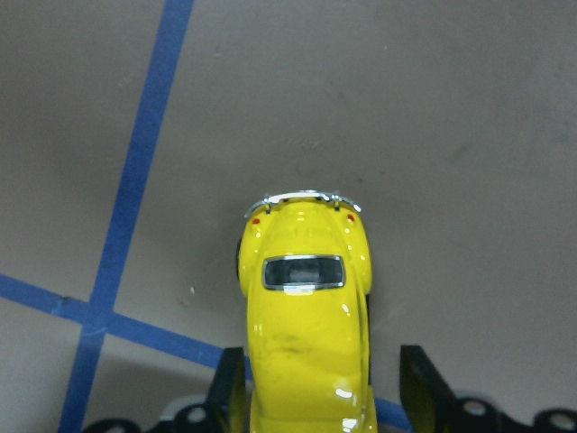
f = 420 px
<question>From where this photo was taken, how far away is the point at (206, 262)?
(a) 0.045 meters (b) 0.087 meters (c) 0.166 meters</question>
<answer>c</answer>
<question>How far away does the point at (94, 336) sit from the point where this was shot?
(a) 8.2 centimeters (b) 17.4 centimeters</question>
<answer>b</answer>
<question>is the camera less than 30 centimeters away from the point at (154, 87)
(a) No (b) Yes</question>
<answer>b</answer>
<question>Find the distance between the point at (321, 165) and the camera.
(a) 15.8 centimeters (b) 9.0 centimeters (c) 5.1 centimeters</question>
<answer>a</answer>
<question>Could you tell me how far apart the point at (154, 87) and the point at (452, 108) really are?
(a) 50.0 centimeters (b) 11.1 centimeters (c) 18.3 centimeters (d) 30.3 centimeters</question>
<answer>b</answer>
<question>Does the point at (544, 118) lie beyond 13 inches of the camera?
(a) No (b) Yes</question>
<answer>a</answer>
